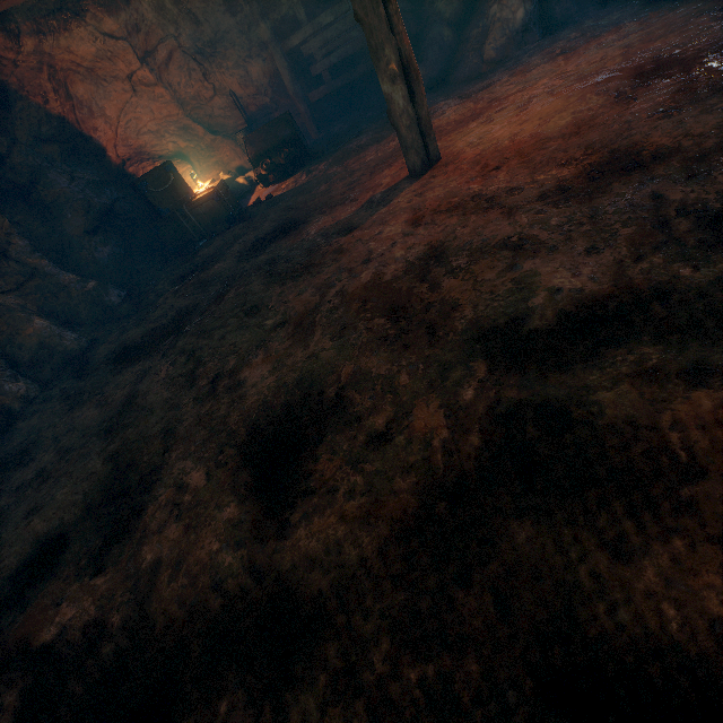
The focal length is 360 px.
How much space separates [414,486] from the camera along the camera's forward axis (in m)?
2.18

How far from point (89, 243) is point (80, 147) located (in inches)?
122

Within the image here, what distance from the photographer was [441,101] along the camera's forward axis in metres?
8.30

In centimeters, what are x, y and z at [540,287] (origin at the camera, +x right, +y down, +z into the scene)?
(140, -58, 282)

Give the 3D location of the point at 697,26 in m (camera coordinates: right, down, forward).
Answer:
(4.50, -4.49, 4.84)

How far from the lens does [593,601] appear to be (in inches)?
58.5

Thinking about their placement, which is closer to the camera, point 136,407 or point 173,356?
point 136,407

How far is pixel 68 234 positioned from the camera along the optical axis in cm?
912

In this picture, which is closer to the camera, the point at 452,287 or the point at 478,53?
the point at 452,287

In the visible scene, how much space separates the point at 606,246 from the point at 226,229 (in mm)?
8324

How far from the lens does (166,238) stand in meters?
9.41

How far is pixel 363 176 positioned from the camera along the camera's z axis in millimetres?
7000

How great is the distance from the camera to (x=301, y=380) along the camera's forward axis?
3.35 m

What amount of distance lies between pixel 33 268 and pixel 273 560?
351 inches

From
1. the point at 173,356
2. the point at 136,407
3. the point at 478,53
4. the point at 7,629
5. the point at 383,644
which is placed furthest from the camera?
the point at 478,53

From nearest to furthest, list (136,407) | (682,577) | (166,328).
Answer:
(682,577) < (136,407) < (166,328)

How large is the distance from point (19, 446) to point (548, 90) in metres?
9.49

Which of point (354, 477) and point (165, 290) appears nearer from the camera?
point (354, 477)

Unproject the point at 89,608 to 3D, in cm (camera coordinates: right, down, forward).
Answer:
(-189, 172, 252)

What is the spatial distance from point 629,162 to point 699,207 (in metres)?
1.07

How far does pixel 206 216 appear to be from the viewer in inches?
357

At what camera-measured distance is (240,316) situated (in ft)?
15.2

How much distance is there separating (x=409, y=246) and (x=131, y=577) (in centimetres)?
396
